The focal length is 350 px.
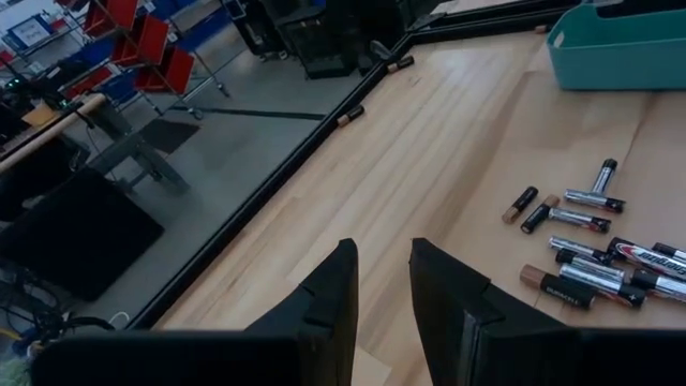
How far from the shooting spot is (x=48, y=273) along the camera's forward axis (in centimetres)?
188.7

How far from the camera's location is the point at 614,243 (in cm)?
25.4

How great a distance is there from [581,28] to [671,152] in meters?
0.203

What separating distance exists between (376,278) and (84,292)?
2.340 metres

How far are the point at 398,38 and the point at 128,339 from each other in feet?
8.391

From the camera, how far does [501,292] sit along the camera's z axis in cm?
6.9

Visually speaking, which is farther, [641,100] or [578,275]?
[641,100]

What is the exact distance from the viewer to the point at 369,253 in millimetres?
360

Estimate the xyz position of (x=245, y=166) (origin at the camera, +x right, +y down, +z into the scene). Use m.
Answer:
(-0.707, -0.209, 2.472)

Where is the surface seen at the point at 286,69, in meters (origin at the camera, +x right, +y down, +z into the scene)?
(-0.619, -1.340, 3.658)

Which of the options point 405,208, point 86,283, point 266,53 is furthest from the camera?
point 266,53

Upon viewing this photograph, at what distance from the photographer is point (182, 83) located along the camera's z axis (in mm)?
3512

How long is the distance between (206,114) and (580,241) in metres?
3.903

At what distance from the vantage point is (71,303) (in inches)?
83.57

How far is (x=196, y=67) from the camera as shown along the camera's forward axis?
4.287 meters

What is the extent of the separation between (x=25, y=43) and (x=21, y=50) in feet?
0.325

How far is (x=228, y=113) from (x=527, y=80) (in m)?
3.357

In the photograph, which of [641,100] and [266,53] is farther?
[266,53]

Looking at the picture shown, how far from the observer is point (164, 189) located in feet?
9.156

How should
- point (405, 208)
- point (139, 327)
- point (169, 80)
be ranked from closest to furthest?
point (405, 208) → point (139, 327) → point (169, 80)

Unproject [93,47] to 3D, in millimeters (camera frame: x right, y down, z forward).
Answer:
(-2887, -1703, 3940)

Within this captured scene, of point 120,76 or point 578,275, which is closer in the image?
point 578,275

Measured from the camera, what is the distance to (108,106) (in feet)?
7.400
